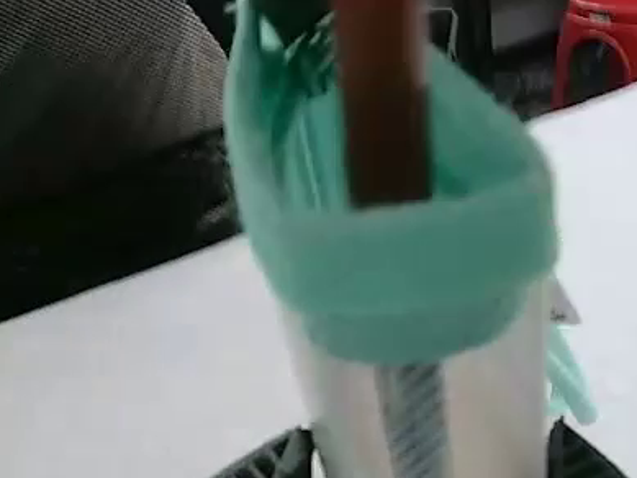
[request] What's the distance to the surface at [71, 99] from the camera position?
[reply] ~646 millimetres
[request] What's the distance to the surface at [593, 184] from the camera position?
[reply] ~481 millimetres
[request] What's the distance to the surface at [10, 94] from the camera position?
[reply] ~624 millimetres
